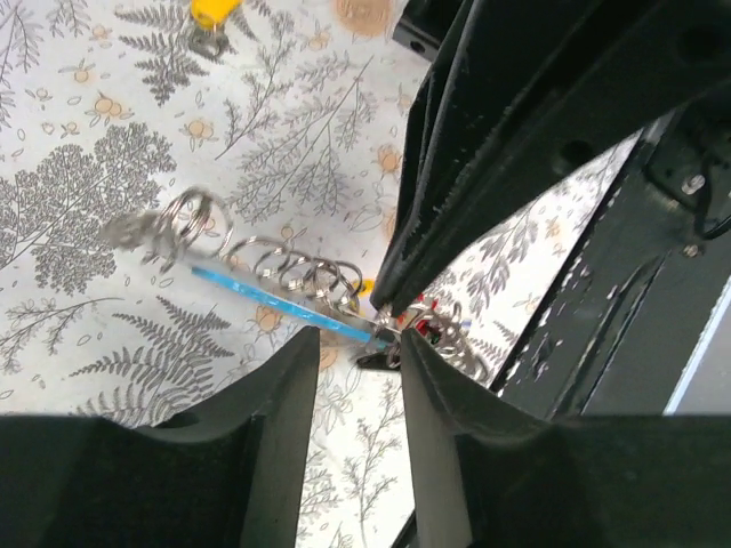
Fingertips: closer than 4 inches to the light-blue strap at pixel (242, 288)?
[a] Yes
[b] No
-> b
